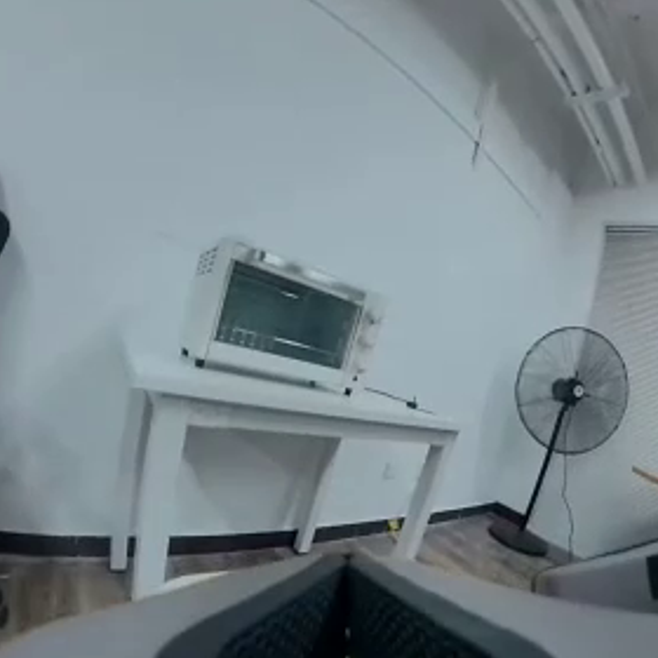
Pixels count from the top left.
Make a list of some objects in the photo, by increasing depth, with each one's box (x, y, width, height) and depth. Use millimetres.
- white toaster oven: [183, 240, 200, 155], 690 mm
- black standing fan: [489, 327, 138, 230], 1927 mm

